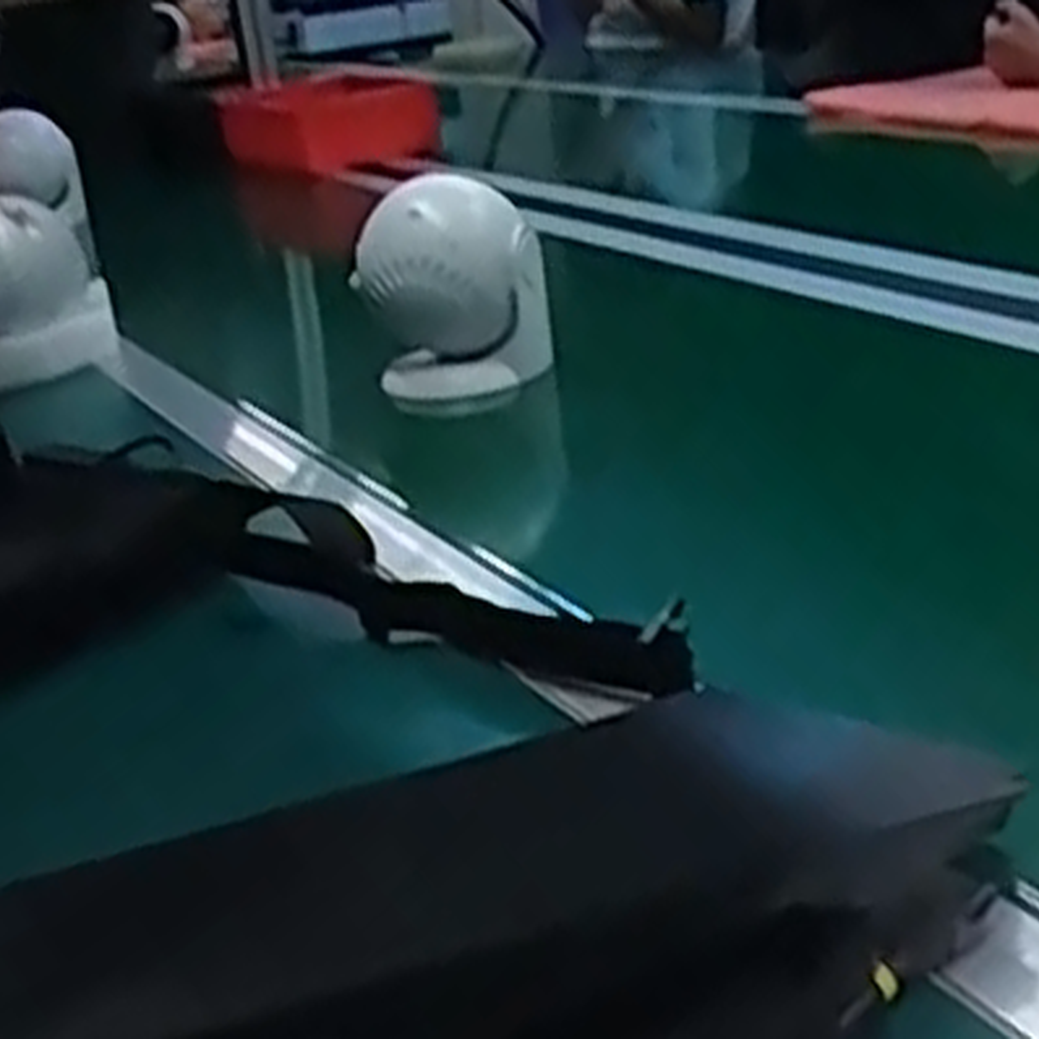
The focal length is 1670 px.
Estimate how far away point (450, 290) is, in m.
1.050
